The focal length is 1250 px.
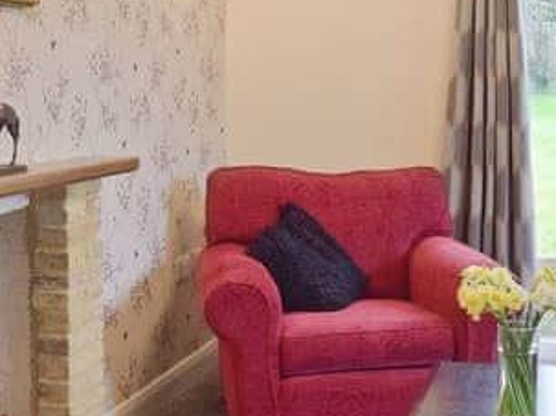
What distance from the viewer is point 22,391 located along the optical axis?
11.6ft

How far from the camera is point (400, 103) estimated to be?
5.39 metres

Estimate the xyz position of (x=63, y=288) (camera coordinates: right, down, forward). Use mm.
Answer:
(-601, 227, 3506)

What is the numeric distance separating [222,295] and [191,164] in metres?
1.37

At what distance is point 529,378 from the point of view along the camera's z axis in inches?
104

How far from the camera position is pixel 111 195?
4.20 meters

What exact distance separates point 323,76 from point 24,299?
2.29 meters

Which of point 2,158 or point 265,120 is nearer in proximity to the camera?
point 2,158

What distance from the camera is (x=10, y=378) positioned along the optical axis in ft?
11.6

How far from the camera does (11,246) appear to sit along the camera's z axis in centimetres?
352

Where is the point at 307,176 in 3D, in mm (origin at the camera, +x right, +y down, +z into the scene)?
(111, -117, 4736)

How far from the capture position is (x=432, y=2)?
17.4 feet

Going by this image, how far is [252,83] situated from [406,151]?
0.74m

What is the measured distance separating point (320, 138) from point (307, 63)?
0.33 metres

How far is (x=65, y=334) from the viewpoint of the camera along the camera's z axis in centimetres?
351

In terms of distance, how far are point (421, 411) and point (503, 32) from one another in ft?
8.62

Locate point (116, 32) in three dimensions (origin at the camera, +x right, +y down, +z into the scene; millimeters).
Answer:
(-538, -587, 4218)

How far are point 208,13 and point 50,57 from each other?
63.4 inches

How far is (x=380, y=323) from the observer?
4.00m

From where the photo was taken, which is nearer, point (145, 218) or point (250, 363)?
point (250, 363)

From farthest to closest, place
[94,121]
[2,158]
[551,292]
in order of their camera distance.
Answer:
[94,121] → [2,158] → [551,292]

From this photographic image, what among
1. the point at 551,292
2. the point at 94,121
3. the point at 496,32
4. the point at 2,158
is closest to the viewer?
the point at 551,292

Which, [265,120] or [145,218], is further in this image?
[265,120]
